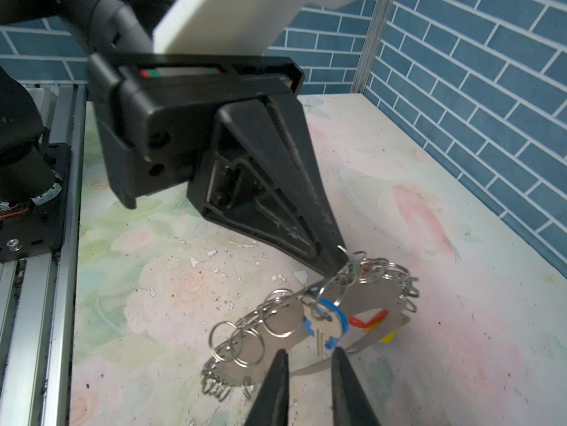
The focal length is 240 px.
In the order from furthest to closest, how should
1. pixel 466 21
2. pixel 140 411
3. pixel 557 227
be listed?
1. pixel 466 21
2. pixel 557 227
3. pixel 140 411

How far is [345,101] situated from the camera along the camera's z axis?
27.71 inches

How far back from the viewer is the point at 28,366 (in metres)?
0.241

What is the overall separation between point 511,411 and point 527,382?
0.169ft

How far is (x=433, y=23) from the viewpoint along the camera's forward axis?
55.5 cm

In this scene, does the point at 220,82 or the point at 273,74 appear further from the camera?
the point at 273,74

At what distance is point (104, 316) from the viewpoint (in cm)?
27.4

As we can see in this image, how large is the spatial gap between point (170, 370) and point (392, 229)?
0.362 meters

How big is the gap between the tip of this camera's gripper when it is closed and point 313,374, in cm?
19.5

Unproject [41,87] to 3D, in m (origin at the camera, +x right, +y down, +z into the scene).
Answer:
(-0.458, -0.223, 0.519)

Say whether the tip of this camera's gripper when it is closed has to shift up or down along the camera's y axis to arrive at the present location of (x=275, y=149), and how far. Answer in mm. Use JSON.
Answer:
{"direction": "up", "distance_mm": 76}

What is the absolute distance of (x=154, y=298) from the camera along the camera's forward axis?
0.953ft

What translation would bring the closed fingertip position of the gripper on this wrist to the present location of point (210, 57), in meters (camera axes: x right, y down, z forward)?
(-0.037, -0.112, 0.009)

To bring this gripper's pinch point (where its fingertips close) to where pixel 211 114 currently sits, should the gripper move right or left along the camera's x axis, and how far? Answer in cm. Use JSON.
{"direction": "left", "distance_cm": 3.3}

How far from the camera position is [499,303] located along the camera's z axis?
0.334m

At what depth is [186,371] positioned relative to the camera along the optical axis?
9.69 inches

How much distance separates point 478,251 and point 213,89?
49.6 cm

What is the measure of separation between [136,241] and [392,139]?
59.0cm

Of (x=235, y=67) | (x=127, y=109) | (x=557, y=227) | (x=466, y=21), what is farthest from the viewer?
(x=466, y=21)

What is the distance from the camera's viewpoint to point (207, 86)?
8.7cm

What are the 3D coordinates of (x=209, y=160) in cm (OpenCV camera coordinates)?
(-2.9, -1.9, 10.1)

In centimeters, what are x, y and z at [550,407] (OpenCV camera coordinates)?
(32.5, 22.0, 25.0)

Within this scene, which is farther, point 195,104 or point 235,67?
point 235,67

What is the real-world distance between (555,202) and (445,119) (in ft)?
0.914

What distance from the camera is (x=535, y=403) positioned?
25.2cm

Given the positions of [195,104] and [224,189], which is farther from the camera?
[224,189]
